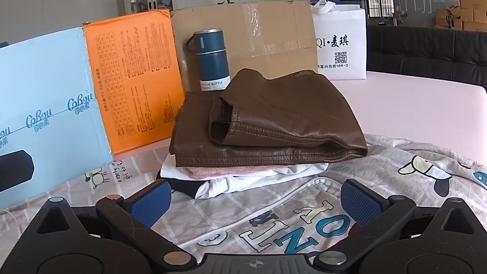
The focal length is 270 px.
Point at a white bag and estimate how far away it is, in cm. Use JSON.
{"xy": [339, 42], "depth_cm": 83.1}
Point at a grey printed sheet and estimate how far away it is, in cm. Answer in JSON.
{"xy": [298, 222], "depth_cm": 26.6}
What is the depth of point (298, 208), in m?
0.292
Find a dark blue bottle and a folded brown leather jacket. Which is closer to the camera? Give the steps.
Dark blue bottle: pixel (212, 60), depth ~ 52.9 cm
Folded brown leather jacket: pixel (274, 123), depth ~ 29.4 cm
Depths: 29.4 < 52.9
Closer: folded brown leather jacket
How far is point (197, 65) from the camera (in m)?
0.581
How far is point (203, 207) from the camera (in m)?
0.316
